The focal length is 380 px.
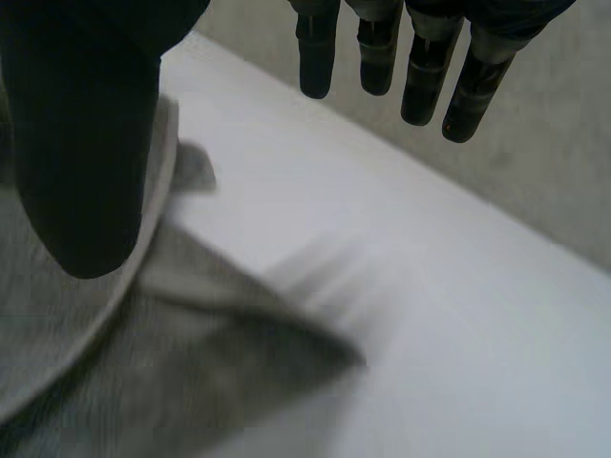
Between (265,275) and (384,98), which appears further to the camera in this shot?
(384,98)

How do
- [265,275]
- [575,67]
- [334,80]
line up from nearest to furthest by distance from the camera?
[265,275] < [575,67] < [334,80]

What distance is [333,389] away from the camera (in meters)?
0.295

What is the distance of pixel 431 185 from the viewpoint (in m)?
0.605

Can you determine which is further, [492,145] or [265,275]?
[492,145]

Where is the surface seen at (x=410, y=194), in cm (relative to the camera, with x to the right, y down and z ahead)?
(16.0, -4.7, 55.8)

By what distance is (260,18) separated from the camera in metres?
0.766

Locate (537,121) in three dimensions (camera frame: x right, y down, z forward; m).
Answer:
(0.353, -0.157, 0.561)

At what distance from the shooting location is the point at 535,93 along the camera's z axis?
55.2cm

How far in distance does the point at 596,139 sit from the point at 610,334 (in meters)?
0.271

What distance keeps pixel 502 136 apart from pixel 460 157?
0.071 meters

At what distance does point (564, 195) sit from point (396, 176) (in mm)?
255

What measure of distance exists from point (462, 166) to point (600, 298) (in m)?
0.274

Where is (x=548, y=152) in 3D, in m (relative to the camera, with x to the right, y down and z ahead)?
(0.373, -0.112, 0.564)

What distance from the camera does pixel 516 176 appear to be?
1.960 ft

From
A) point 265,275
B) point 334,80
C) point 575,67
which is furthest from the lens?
point 334,80

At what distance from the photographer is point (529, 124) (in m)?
0.567

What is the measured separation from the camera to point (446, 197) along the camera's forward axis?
1.926 feet

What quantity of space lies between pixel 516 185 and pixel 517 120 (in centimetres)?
10.2

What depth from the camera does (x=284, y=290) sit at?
355 mm

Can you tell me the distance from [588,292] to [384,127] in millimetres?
406

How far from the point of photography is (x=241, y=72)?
0.734 m

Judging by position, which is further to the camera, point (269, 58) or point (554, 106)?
point (269, 58)
